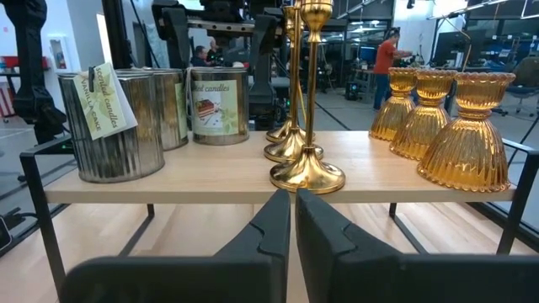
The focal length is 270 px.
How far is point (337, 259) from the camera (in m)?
0.063
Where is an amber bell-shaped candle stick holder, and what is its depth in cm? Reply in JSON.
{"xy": [463, 163], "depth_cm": 23.4}
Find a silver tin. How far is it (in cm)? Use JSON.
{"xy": [220, 84], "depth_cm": 31.6}
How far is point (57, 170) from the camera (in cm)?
25.4
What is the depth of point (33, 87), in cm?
67.2
